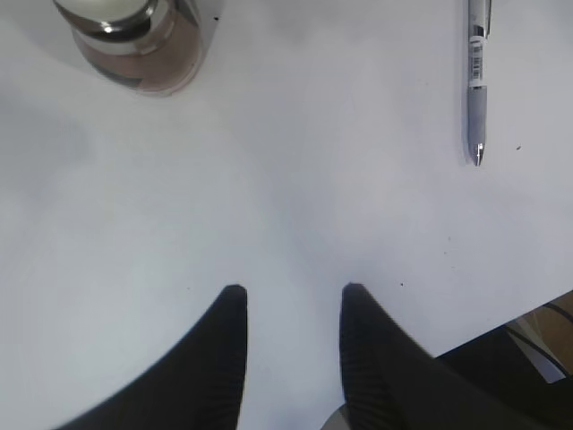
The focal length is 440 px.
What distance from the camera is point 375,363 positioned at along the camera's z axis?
8.3 centimetres

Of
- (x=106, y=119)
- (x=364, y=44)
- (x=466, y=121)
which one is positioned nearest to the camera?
(x=106, y=119)

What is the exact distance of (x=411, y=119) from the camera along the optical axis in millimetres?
313

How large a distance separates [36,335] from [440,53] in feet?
1.09

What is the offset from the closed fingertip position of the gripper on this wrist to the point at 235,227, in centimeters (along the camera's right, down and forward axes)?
(-3.8, -1.3, 18.3)

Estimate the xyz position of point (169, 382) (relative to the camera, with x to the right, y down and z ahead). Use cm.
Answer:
(-1.9, 3.0, 7.4)

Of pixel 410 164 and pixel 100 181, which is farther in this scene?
pixel 410 164

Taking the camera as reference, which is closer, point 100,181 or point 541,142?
point 100,181

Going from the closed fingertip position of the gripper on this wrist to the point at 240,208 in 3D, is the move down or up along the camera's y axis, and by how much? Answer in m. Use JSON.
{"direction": "up", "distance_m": 0.026}

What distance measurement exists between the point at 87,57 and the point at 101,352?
7.96 inches

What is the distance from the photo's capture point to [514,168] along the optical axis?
334 mm

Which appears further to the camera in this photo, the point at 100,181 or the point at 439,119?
the point at 439,119

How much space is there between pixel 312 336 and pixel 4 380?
0.21m

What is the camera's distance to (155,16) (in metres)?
0.15

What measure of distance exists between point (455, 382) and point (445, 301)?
28.9 centimetres

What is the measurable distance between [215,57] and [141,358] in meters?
0.21

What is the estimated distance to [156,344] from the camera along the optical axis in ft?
1.01

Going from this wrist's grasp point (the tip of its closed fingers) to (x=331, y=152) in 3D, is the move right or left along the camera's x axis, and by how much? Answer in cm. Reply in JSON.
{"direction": "right", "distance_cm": 2.9}

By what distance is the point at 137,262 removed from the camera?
0.29m

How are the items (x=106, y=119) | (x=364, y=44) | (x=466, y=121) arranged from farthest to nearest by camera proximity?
(x=466, y=121) > (x=364, y=44) > (x=106, y=119)

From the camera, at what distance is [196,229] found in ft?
0.98

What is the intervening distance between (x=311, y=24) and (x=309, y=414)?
282 mm

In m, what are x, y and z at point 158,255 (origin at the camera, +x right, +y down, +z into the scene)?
(-0.086, 0.038, 0.297)

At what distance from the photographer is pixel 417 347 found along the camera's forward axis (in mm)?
85

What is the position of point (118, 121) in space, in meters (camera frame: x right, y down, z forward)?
(-0.105, -0.049, 0.278)

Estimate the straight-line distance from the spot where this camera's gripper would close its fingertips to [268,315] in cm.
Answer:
20.5

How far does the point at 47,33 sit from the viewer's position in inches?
10.35
